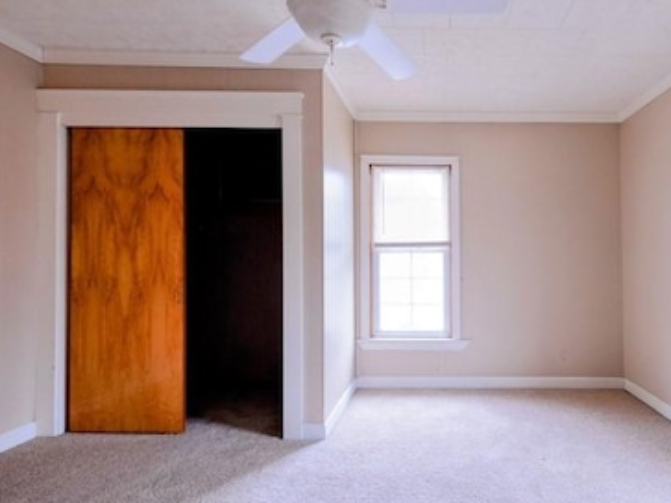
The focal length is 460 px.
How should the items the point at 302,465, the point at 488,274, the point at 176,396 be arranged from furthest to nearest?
1. the point at 488,274
2. the point at 176,396
3. the point at 302,465

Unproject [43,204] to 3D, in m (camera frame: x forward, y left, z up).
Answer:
(3.19, 1.80, 0.26)

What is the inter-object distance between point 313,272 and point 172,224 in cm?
96

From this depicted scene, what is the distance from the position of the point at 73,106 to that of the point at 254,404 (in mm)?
2388

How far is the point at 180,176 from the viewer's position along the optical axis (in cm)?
317

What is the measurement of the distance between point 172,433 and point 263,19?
254cm

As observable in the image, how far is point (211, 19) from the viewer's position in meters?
2.72

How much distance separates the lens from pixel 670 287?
3.02m

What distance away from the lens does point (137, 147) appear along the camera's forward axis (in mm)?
3229

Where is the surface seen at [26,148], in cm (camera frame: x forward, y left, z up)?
(315, 184, 59)

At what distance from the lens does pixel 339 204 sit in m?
3.50

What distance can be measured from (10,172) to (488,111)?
3443mm

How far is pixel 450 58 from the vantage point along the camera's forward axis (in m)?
3.01

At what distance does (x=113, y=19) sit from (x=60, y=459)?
244 centimetres

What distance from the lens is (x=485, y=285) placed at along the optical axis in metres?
4.00

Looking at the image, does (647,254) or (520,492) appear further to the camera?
(647,254)

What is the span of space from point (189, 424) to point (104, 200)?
158 centimetres

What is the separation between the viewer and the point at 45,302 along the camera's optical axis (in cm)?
312

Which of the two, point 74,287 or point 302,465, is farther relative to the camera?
point 74,287

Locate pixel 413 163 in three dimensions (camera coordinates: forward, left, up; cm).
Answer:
(414, -72, 75)

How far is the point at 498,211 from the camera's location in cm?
404

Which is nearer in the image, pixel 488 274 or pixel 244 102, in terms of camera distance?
pixel 244 102

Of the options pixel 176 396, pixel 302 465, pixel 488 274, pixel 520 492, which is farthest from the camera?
pixel 488 274
